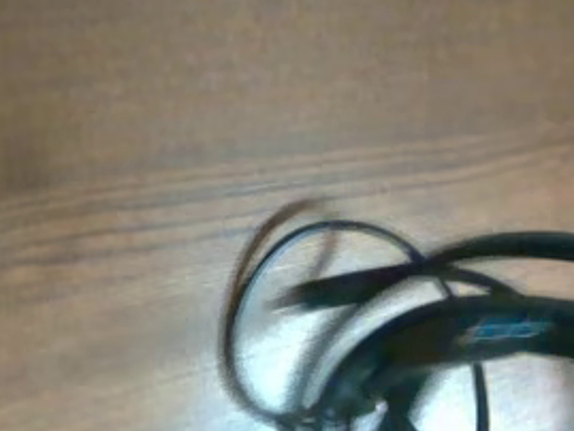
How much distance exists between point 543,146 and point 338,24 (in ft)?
0.596

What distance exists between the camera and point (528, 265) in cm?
49.3

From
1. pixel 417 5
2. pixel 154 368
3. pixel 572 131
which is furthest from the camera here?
pixel 572 131

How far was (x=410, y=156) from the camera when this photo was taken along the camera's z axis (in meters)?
0.433

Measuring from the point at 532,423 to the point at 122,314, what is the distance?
31.4 cm

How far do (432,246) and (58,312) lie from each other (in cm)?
23.5

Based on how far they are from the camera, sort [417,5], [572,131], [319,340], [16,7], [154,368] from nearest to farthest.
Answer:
[16,7] < [154,368] < [319,340] < [417,5] < [572,131]

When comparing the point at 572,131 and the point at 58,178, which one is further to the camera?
the point at 572,131

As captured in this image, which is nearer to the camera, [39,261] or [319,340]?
[39,261]

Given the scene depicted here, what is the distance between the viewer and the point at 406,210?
1.420ft

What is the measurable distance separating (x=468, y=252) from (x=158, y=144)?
8.73 inches

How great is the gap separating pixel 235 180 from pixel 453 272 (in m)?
0.166

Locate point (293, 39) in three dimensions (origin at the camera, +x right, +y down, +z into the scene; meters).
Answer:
(0.002, -0.096, 0.385)

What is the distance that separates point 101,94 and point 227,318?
0.134 metres

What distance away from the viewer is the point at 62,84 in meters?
0.317

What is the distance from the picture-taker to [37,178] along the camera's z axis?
12.29 inches

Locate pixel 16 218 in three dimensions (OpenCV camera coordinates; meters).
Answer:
(-0.125, 0.001, 0.307)

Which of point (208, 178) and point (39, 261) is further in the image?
point (208, 178)

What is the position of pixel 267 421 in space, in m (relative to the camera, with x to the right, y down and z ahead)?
(-0.012, 0.114, 0.386)

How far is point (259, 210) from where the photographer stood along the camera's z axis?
0.377 meters

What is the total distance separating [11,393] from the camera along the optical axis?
30.9cm

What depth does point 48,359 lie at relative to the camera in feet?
1.042

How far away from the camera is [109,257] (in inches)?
13.09
